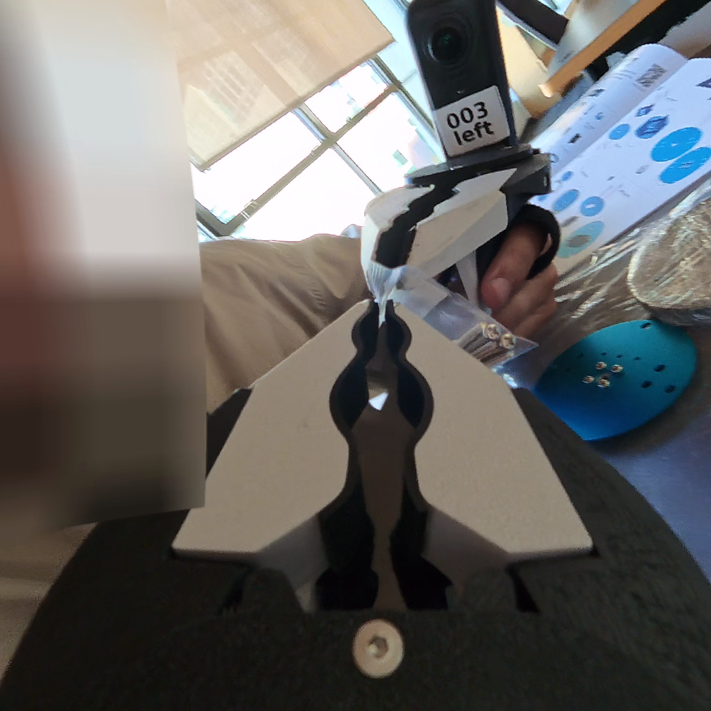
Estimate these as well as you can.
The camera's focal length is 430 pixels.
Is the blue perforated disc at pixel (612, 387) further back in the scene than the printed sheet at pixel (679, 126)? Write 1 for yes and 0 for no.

0

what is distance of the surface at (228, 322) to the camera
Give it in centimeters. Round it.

40

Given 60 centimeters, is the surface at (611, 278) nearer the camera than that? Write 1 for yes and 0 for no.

1

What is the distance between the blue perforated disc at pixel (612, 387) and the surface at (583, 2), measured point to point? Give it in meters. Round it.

1.88

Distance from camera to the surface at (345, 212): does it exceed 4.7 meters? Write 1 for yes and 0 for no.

0

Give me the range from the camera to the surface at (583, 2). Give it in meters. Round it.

1.43

